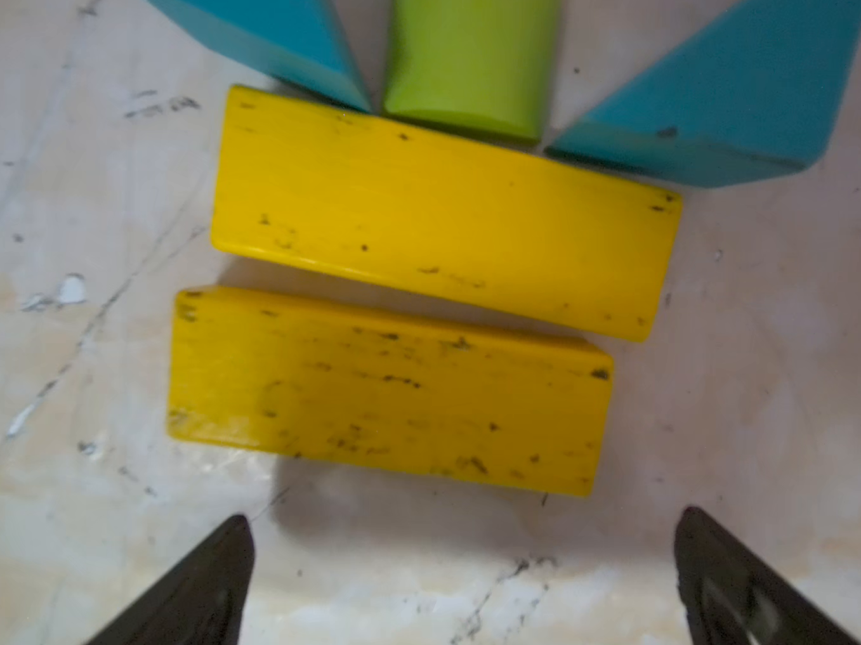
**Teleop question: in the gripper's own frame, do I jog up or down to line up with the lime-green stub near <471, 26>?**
up

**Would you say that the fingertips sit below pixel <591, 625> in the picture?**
no

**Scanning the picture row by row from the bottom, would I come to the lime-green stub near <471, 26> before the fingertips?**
no

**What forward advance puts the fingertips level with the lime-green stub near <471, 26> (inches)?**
1.2

